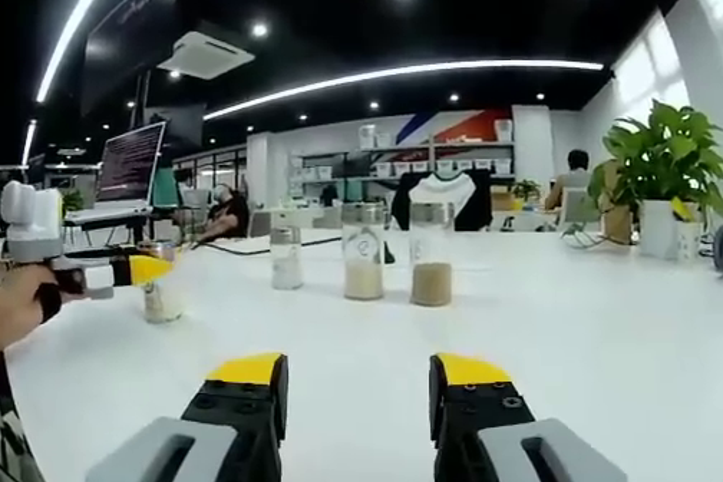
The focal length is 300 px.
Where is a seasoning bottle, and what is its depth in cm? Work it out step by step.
Location: (363, 220)
Opposite edges: (343, 251), (383, 251)
Size in the image = 383 - 343 = 40 px
Physical size ≈ 5.0 cm
Depth = focal length * physical size / size in the image = 300 * 5.0 / 40 = 37.5 cm
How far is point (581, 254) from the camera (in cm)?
56.0
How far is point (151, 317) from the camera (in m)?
0.27
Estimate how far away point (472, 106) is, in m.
4.80
